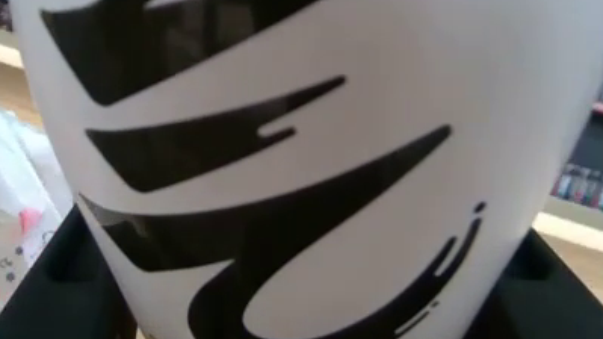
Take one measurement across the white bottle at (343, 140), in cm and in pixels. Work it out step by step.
Actual span: about 6.7 cm
Edge pixels: (52, 140), (575, 140)
Apparent span = 575 - 52 = 523 px
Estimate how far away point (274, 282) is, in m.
0.063
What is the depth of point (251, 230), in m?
0.059
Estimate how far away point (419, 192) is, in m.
0.057
